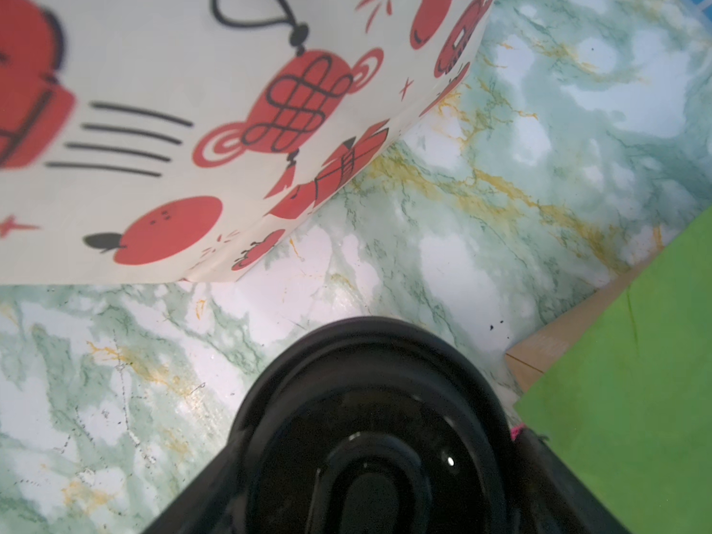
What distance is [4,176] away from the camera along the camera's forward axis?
6.0 centimetres

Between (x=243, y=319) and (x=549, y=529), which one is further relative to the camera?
(x=243, y=319)

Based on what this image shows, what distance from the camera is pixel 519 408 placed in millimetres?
136

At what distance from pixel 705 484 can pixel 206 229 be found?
23.6 cm

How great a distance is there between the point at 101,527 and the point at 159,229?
22.0 centimetres

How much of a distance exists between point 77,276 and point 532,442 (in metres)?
0.137

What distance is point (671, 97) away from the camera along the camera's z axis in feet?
0.675

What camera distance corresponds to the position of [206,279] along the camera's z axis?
180 mm

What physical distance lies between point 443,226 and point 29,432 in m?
0.295

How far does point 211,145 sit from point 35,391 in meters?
0.242

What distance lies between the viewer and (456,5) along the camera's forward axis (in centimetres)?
11.7

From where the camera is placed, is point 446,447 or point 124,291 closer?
point 446,447

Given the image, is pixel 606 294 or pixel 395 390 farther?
pixel 606 294

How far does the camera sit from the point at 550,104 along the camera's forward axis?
212 millimetres

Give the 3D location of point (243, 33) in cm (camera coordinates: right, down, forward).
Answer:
(-2.1, -4.2, 6.3)

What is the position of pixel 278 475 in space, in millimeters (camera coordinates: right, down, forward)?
(-19, 50, 84)

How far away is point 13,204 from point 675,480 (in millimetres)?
238

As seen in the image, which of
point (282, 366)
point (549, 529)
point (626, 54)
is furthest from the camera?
point (626, 54)

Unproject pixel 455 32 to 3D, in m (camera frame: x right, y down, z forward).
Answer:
(0.043, -0.095, 0.136)

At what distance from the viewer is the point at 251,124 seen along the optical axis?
0.088 meters

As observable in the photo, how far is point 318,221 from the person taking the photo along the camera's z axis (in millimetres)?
218

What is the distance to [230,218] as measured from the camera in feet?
0.432

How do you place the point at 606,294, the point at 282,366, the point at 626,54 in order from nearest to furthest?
the point at 282,366, the point at 606,294, the point at 626,54
